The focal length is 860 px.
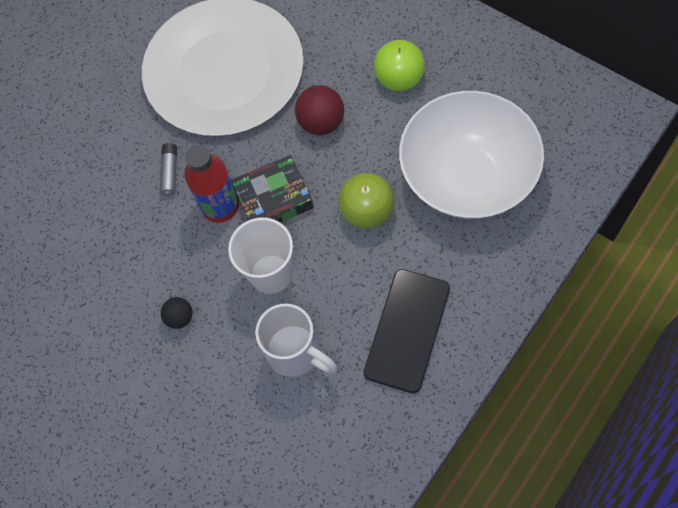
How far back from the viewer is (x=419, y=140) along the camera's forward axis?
1136mm

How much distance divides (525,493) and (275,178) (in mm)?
883

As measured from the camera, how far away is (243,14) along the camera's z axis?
1250 millimetres

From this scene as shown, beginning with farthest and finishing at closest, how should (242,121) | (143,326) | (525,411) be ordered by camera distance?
1. (525,411)
2. (242,121)
3. (143,326)

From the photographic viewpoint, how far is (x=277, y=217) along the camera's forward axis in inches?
44.08

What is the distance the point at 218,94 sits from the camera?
3.980 ft

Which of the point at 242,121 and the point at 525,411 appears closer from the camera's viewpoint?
the point at 242,121

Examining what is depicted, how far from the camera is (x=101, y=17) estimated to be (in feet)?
4.20

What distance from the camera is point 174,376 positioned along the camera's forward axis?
107.0 centimetres

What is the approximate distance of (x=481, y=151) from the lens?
1152mm

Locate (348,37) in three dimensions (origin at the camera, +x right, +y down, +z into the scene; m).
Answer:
(0.014, -0.311, 1.239)

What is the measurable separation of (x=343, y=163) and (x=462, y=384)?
0.34 metres

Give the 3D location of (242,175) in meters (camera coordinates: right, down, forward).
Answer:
(-0.127, -0.103, 1.137)

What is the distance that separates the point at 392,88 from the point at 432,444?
1.567 ft

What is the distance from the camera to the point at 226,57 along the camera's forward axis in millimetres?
1235

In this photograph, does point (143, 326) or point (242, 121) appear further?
point (242, 121)

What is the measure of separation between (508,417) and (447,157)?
74.4 centimetres

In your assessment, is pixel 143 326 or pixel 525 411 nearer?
pixel 143 326

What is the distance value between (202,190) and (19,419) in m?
0.36

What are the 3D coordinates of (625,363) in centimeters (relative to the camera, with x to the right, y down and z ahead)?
(57.7, 22.1, 173.5)

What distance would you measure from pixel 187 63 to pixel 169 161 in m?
0.17

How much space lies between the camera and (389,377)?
1043 mm

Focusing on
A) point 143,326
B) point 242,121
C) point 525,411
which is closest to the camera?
point 143,326
